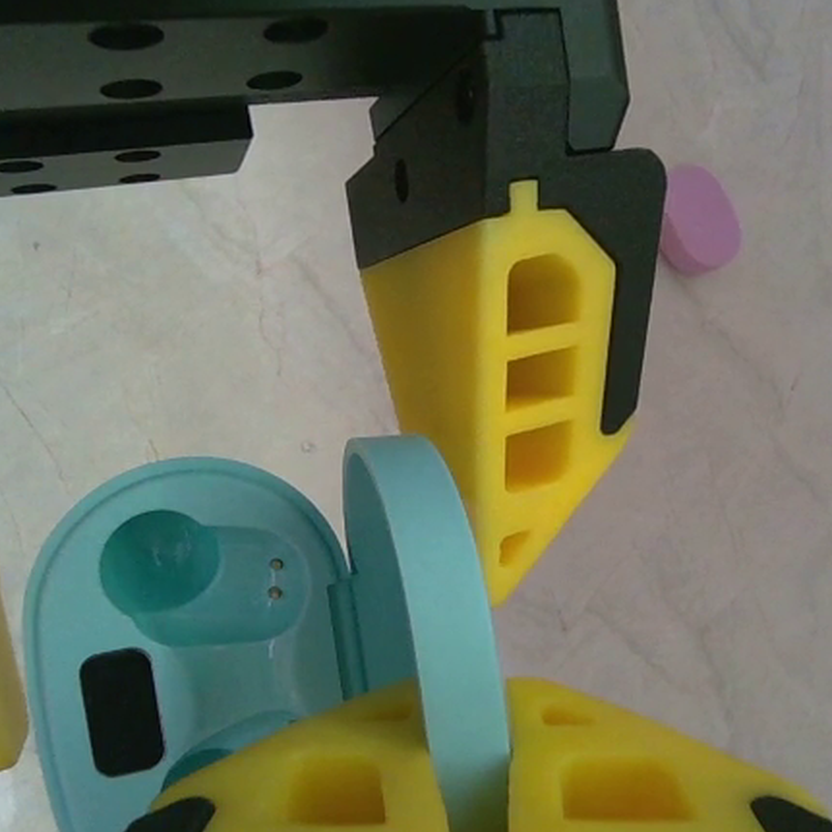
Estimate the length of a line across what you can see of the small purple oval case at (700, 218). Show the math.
True size ≈ 5.8 cm
Endpoints: (700, 167), (700, 271)
Size in pixels = 271 - 167 = 104 px
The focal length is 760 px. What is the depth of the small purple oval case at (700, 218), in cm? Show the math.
Depth = focal length * true size / size in pixels = 760 * 5.8 / 104 = 42.4 cm
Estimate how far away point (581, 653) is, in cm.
39.5
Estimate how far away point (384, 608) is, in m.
0.097
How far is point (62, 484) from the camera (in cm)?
33.6
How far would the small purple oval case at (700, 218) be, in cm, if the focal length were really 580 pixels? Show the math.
Depth = focal length * true size / size in pixels = 580 * 5.8 / 104 = 32.3 cm
